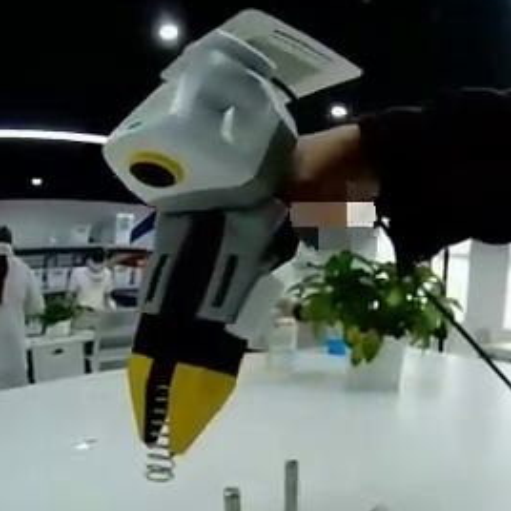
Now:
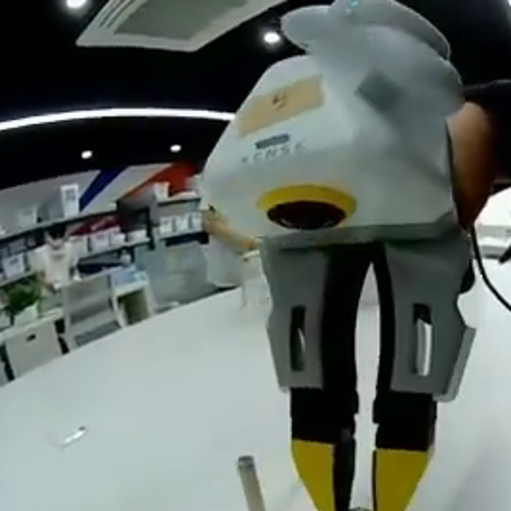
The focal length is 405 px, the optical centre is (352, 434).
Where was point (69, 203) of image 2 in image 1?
[122, 231]
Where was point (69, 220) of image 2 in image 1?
[119, 248]
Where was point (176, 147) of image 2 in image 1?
hidden
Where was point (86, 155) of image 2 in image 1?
hidden
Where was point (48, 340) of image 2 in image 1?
[74, 358]
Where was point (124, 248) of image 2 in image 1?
hidden
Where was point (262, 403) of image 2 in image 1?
[263, 455]
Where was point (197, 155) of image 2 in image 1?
hidden
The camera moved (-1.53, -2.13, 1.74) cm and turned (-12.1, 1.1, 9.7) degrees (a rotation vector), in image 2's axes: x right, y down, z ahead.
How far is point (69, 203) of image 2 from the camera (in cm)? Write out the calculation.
In image 1: (122, 231)
Lens distortion: too large to triangulate
Estimated depth ≈ 361.9 cm
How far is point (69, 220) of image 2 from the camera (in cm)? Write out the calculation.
In image 1: (119, 248)
Lens distortion: too large to triangulate
Estimated depth ≈ 364.9 cm
